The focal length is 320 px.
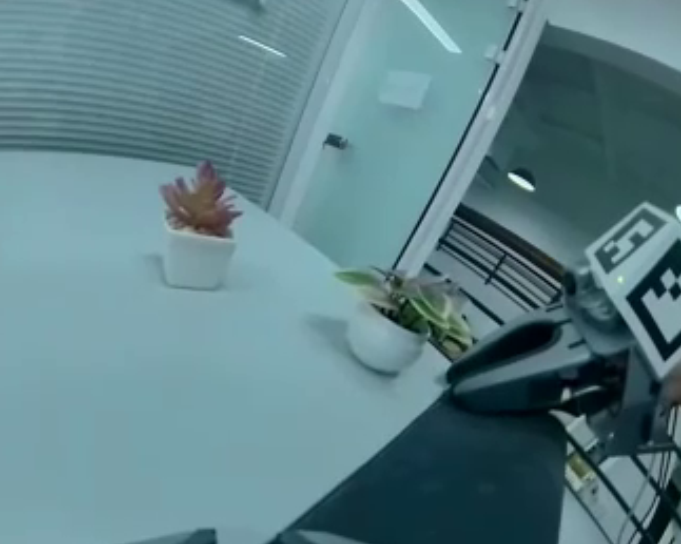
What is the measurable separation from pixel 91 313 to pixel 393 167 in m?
1.954

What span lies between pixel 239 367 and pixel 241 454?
0.061 m

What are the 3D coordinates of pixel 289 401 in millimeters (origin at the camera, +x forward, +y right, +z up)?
(167, -27, -72)

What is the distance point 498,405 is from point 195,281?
245 mm

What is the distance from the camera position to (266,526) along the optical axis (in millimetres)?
95

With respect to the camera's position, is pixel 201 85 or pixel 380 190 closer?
pixel 201 85

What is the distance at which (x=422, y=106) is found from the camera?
184.7 centimetres

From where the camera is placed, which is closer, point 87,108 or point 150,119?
point 87,108

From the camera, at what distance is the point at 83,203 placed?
30.4cm

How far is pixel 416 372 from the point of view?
0.892 feet

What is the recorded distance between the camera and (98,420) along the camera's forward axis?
98 mm

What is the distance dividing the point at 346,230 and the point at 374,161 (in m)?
0.455

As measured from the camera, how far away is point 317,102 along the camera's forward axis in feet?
3.464

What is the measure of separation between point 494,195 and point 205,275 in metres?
5.711

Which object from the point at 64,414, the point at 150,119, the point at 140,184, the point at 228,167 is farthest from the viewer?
the point at 228,167

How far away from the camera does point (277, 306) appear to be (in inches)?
10.40

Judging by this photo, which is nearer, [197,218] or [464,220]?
[197,218]

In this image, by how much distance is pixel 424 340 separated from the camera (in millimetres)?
227

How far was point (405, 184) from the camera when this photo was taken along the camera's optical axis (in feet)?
6.198

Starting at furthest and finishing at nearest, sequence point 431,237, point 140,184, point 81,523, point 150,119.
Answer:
point 431,237 → point 150,119 → point 140,184 → point 81,523

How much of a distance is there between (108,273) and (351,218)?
6.473ft

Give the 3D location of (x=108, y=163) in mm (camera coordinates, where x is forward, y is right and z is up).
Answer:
(516, -413, 235)

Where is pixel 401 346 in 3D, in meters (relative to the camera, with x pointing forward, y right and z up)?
(0.222, 0.044, -0.050)
